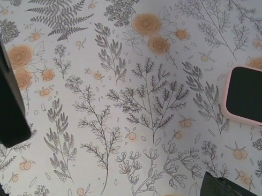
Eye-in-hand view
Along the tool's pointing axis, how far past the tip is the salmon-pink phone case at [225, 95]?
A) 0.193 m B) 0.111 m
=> A)
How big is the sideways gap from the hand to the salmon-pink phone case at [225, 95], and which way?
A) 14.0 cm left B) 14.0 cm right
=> B)
